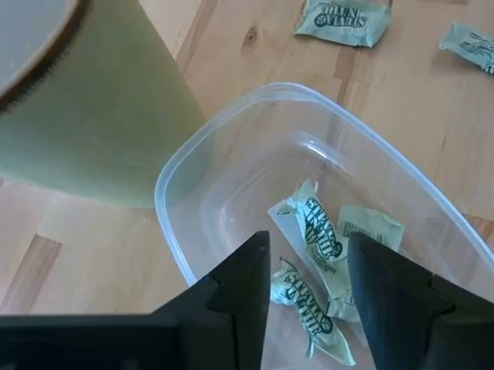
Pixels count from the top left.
Horizontally, the cup is offset from the gripper to the left.
The remaining forward travel before the fingers are even with the cup is 10mm.
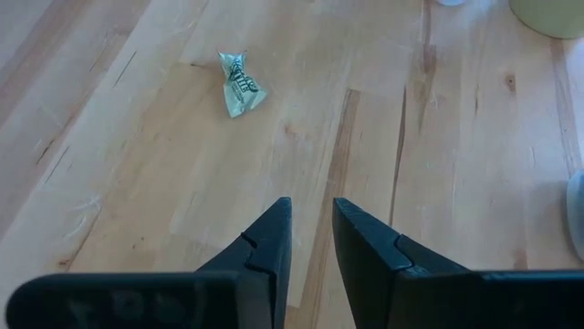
Horizontally, the larger container at (552, 16) is offset from the gripper to the right.
The remaining forward travel before the fingers are even with the larger container at (552, 16) is 175mm.
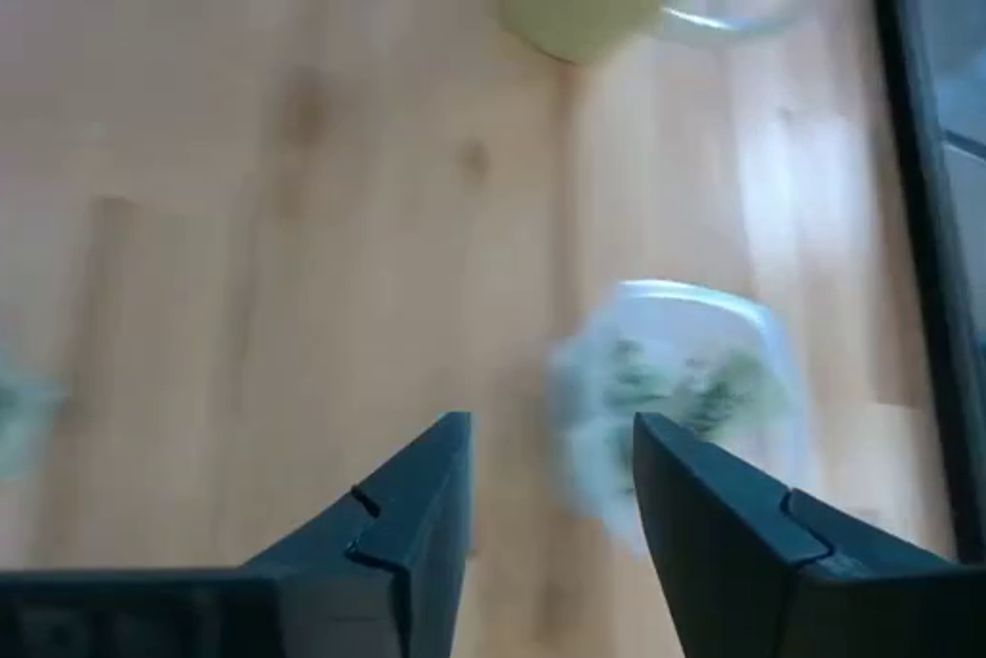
Horizontally, the cup at (576, 41) is offset from the gripper to the right.
The remaining forward travel before the fingers are even with the cup at (576, 41) is 203mm.
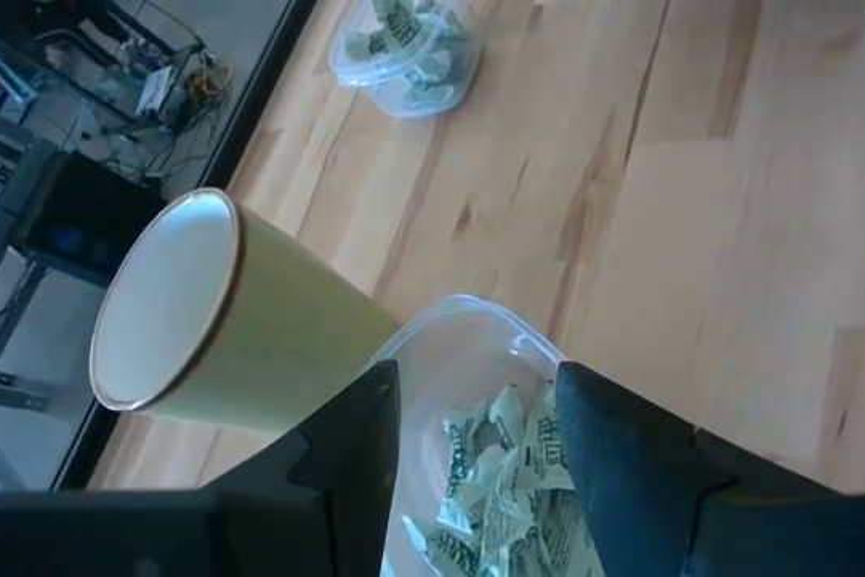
Horizontally, the pale yellowish paper cup is offset from the gripper to the left.
The remaining forward travel before the fingers are even with the pale yellowish paper cup is 72mm.
